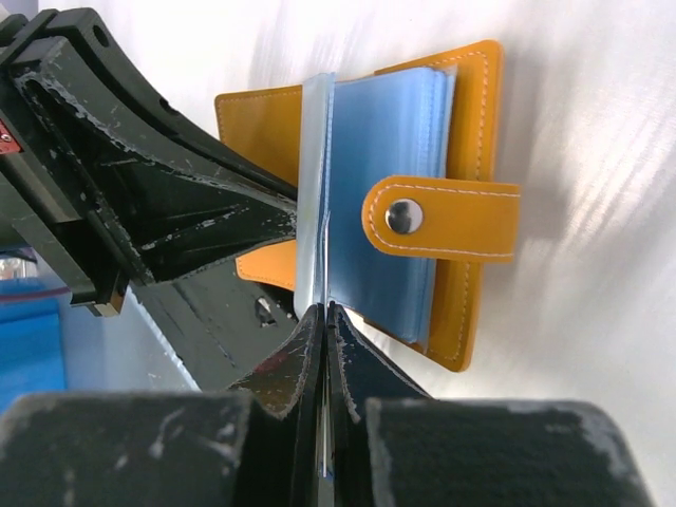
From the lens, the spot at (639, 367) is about 0.122 m away.
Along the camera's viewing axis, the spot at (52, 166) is 0.131 m out.
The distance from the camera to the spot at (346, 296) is 0.159 m.
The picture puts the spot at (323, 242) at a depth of 0.148 m.
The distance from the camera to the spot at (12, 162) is 0.125 m.
